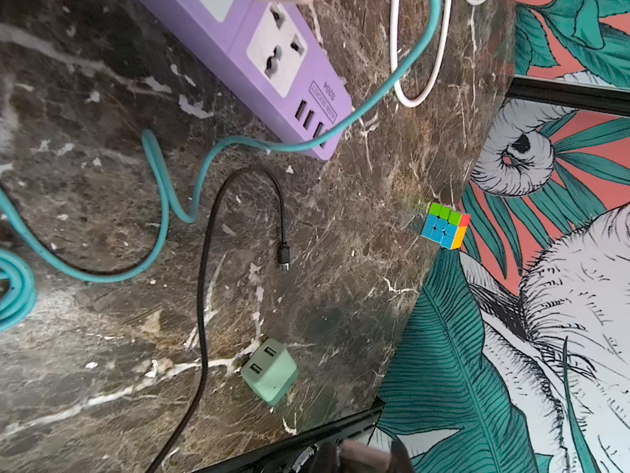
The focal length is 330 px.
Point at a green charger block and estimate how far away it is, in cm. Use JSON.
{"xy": [269, 372], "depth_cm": 29.2}
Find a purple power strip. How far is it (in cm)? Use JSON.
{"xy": [210, 16], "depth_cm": 14.8}
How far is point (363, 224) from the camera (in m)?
0.387
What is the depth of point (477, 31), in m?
0.466
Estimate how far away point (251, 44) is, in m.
0.168
